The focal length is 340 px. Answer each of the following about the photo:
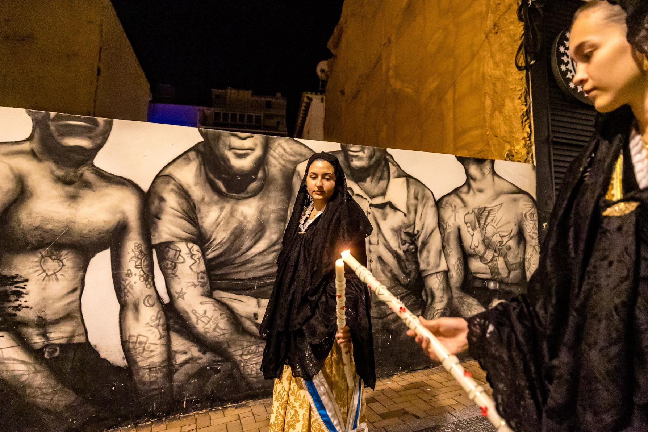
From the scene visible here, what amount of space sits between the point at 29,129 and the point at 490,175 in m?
5.41

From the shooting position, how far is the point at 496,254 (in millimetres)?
4872

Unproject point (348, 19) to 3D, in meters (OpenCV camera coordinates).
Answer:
(0.84, -6.59, 11.45)

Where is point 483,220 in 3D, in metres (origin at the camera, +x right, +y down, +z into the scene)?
(2.27, 0.07, 4.85)

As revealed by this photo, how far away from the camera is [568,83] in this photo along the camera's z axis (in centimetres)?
499

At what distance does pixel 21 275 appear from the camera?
3.17 meters

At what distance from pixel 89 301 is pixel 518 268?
537 centimetres

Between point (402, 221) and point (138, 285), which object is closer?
point (138, 285)

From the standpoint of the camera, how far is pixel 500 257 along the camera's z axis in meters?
4.89

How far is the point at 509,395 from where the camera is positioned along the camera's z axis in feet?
3.51

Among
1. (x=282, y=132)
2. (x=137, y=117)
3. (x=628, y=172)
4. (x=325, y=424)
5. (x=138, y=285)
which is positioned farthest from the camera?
(x=282, y=132)

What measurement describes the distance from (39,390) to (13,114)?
99.9 inches

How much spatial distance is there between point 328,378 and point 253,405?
2007mm

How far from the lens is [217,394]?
12.1ft

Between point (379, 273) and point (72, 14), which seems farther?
point (72, 14)

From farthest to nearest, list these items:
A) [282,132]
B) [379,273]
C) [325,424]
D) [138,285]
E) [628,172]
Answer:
[282,132], [379,273], [138,285], [325,424], [628,172]

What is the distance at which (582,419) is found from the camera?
94 centimetres

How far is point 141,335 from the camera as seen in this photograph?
3.48 metres

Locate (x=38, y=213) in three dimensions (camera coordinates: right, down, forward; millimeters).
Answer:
(-2659, -23, 3243)

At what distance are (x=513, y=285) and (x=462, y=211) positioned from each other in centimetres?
135

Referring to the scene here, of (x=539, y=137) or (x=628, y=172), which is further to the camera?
(x=539, y=137)

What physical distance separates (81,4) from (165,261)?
6598 millimetres

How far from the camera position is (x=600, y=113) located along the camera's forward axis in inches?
46.0
